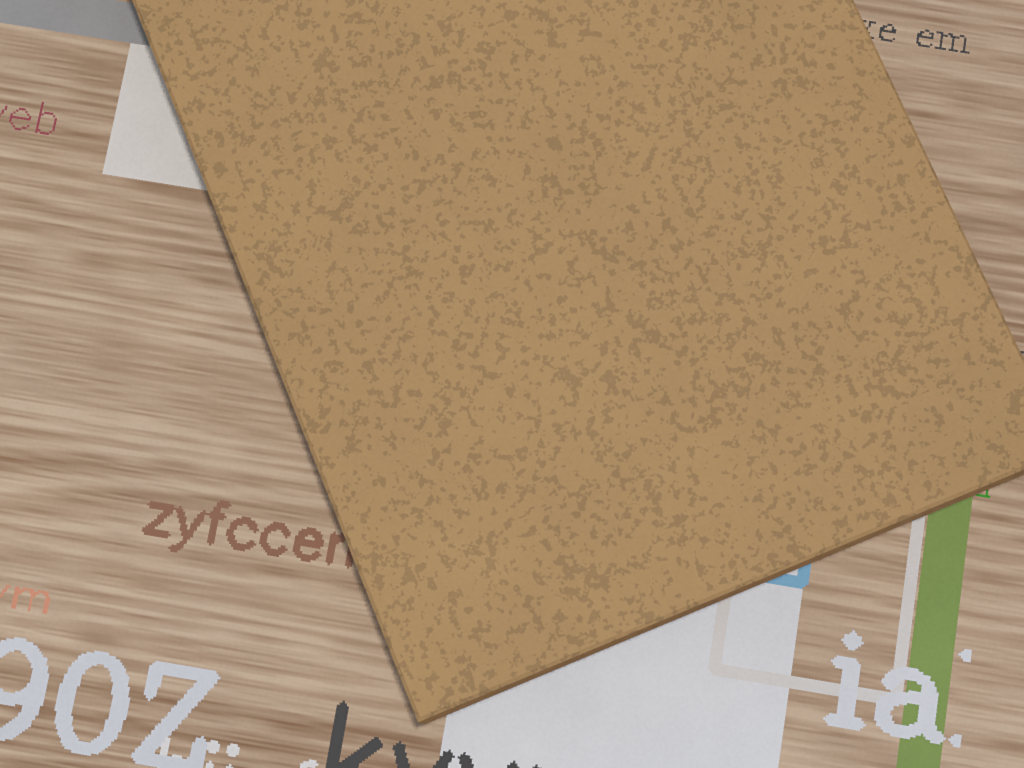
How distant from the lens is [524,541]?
39.7 cm

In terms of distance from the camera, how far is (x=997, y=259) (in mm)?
436

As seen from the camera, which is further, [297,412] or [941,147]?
[941,147]

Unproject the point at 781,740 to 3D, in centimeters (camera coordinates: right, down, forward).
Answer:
(5.9, 7.7, 41.6)

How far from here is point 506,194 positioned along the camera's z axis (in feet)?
1.351

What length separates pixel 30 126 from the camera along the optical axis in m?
0.444

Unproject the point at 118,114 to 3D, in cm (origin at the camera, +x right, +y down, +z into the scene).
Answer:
(-9.1, -6.3, 44.4)

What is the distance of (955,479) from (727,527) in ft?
0.160

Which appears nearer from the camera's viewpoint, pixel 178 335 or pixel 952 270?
pixel 952 270

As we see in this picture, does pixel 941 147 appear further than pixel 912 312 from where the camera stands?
Yes

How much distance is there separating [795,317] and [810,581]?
0.060 m

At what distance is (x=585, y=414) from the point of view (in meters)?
0.402

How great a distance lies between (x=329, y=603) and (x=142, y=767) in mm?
53

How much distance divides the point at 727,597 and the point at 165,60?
0.170m

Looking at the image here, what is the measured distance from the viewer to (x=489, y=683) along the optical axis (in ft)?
1.285

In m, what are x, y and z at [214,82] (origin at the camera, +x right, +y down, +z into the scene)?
(-0.065, -0.066, 0.417)

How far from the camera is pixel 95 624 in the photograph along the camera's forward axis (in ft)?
1.384

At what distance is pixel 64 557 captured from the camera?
16.72 inches

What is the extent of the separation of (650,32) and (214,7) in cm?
9.6

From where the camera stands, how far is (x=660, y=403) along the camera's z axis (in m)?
0.403

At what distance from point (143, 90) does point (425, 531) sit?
5.08 inches
